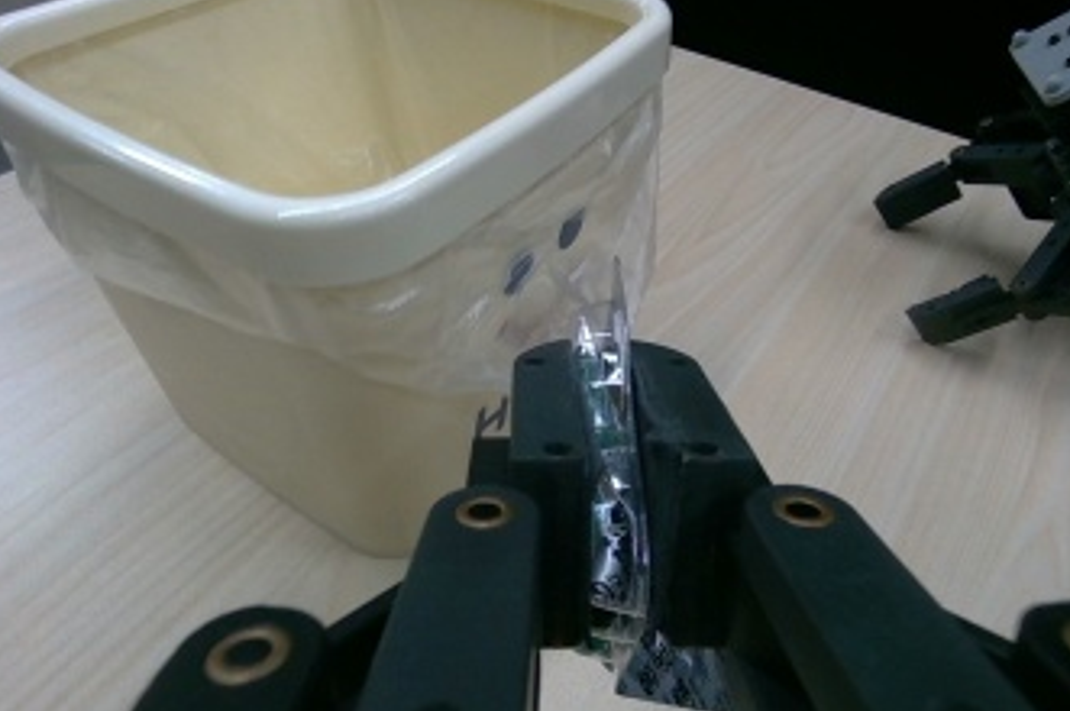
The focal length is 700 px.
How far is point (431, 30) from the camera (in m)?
0.276
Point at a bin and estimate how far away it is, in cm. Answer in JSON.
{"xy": [334, 150], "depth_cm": 31.2}
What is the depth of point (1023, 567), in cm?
25.8
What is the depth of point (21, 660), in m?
0.218
